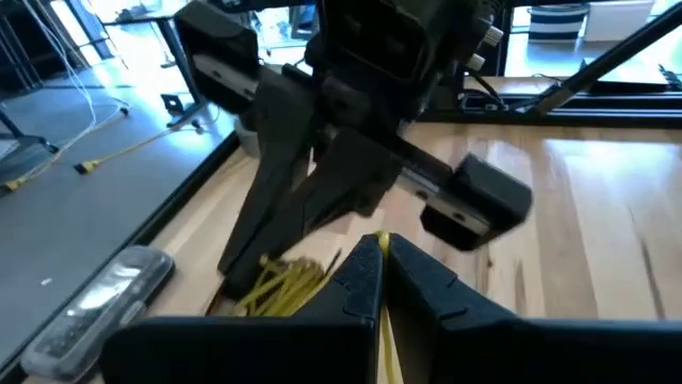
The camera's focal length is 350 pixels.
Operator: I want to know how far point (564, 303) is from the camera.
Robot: 33.6 cm
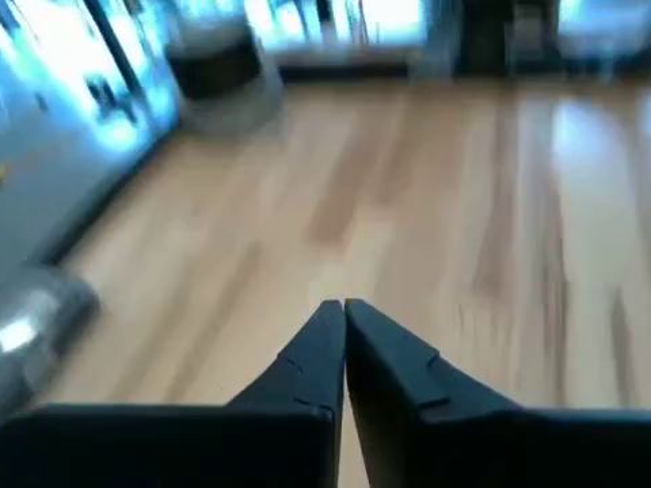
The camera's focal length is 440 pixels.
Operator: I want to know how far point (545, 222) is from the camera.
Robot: 38.6 cm
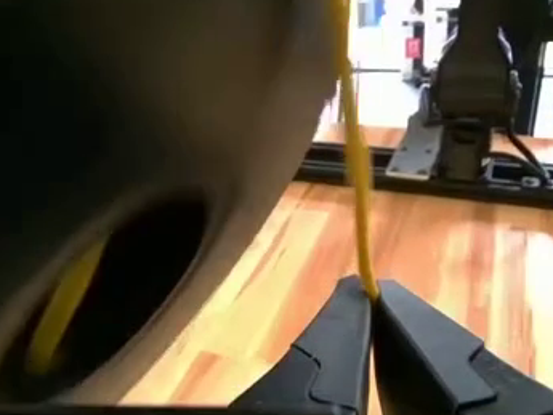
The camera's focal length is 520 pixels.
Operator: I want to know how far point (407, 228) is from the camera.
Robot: 54.7 cm
